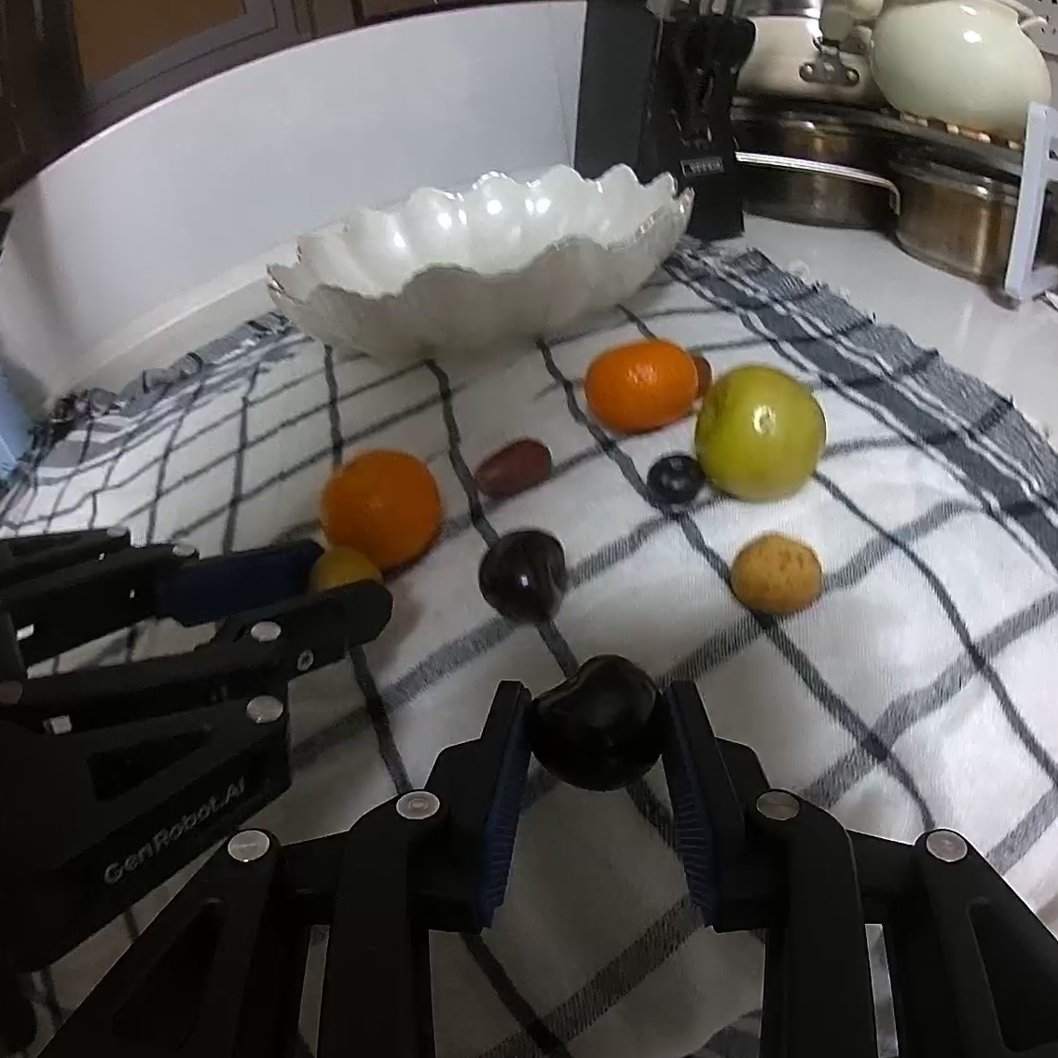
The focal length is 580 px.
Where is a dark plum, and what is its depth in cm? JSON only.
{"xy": [595, 735], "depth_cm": 10.7}
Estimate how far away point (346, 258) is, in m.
0.380
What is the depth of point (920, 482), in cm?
20.7
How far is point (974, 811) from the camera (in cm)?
11.7
